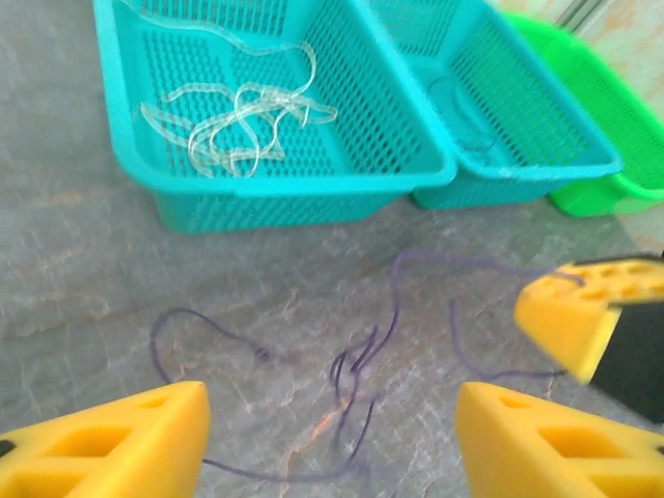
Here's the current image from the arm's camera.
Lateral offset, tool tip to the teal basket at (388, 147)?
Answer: 5.3 centimetres right, approximately.
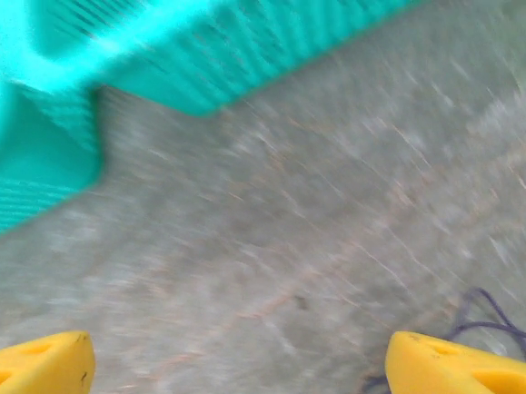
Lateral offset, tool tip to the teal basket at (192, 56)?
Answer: 2.2 centimetres left, approximately.
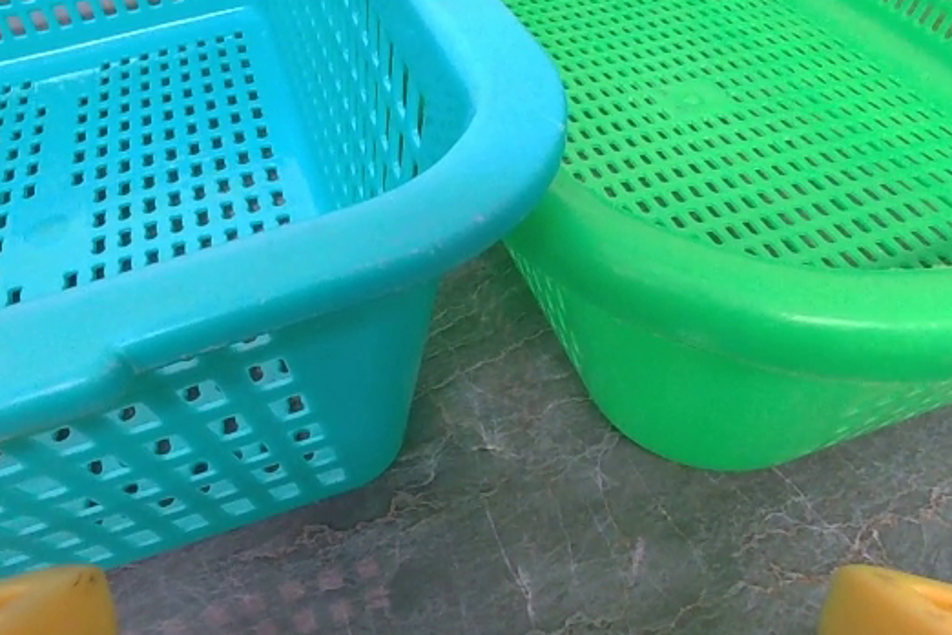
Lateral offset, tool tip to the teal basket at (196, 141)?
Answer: 10.8 centimetres left, approximately.
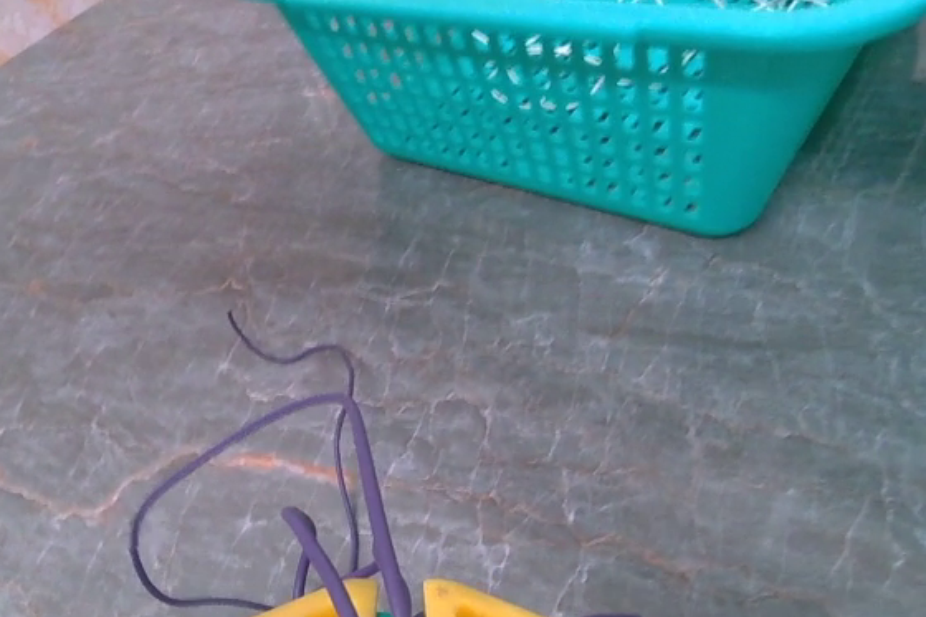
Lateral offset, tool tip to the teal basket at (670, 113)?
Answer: 8.5 centimetres right, approximately.
